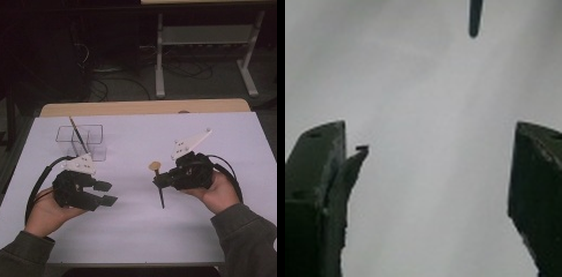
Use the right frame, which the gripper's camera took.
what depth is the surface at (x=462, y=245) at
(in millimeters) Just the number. 220
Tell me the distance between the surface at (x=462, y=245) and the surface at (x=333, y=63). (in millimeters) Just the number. 117
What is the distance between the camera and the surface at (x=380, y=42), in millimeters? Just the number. 263
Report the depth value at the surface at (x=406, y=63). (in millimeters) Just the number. 260
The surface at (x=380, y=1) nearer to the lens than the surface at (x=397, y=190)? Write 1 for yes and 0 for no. 0
